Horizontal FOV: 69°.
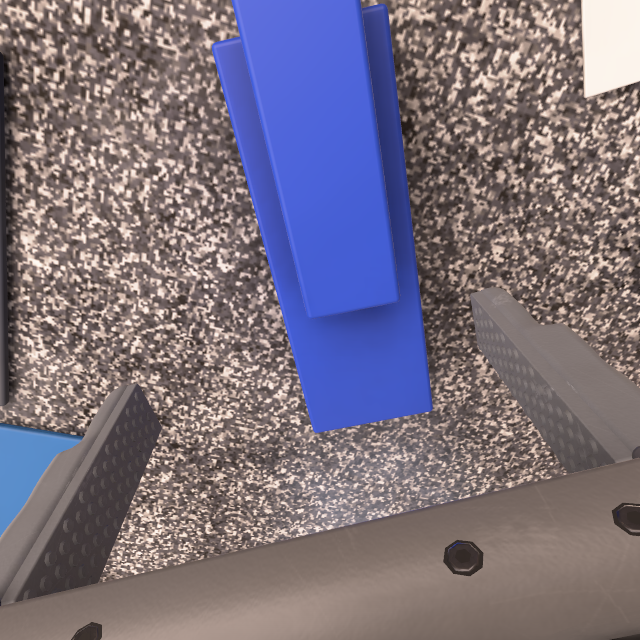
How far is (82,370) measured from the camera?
25.8cm

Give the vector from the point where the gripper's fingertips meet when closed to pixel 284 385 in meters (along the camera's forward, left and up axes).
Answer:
(0.115, 0.016, -0.023)

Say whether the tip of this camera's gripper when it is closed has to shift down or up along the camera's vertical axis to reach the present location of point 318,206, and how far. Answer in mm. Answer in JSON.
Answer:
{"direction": "up", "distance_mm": 52}

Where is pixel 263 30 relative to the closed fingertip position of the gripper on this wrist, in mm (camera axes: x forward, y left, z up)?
(-25, 12, 95)

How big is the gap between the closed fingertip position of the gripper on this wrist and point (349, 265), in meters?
0.037

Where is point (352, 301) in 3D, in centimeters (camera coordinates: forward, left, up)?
(16.7, -1.2, 0.7)

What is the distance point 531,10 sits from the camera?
0.630 ft

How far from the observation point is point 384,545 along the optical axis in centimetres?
6.1

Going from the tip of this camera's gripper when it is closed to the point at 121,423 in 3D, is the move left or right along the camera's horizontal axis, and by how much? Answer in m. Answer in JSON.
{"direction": "left", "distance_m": 0.055}

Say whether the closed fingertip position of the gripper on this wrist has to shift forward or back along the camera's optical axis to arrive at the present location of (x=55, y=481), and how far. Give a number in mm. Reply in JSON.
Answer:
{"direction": "back", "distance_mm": 38}

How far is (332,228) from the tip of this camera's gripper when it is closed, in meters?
0.046

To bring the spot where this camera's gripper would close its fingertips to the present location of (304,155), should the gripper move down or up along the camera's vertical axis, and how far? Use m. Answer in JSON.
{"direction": "up", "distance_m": 0.066}

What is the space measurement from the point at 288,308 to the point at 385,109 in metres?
0.085

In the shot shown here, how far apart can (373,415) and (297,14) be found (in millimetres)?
166

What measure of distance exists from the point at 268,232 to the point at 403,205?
5.4 centimetres

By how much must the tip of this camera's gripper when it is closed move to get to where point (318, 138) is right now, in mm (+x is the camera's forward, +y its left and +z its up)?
(-11, -4, 70)

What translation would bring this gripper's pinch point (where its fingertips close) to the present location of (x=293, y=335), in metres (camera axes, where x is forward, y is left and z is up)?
(0.050, 0.007, 0.008)

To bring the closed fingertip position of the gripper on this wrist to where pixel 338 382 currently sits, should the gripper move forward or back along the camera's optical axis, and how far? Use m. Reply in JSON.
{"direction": "forward", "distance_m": 0.062}

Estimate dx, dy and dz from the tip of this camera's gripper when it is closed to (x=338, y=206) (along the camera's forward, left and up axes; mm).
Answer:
(-2, -10, 52)

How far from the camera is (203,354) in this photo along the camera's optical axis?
0.257 m
